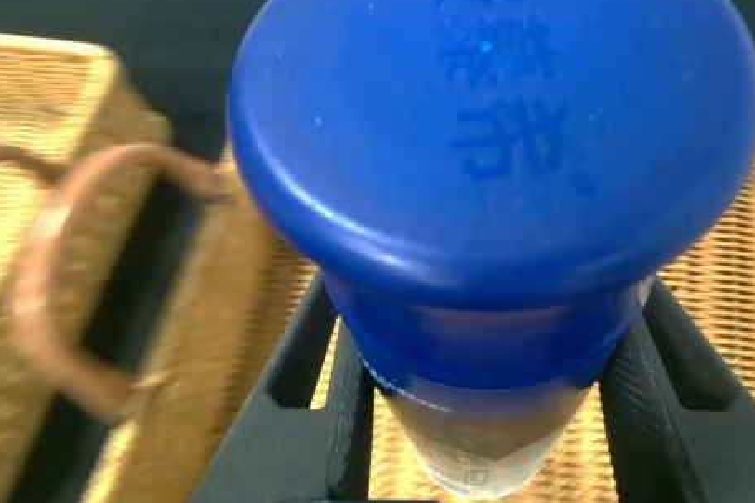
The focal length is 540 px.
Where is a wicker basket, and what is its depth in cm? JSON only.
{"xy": [37, 95], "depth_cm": 35.5}
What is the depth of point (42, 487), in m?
0.277
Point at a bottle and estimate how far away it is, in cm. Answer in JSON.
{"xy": [497, 111], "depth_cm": 5.2}
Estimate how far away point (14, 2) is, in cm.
42.8
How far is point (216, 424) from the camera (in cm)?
27.7
